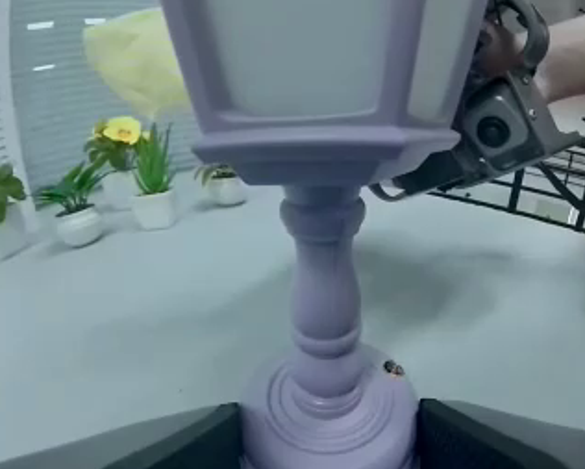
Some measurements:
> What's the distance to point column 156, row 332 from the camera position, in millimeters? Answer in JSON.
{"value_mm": 167}
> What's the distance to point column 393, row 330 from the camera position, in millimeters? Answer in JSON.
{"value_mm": 151}
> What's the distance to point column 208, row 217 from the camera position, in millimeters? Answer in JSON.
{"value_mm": 392}
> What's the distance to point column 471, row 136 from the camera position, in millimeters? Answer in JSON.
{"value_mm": 128}
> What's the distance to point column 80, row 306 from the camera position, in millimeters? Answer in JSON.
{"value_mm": 200}
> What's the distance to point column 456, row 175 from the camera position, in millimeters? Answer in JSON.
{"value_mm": 142}
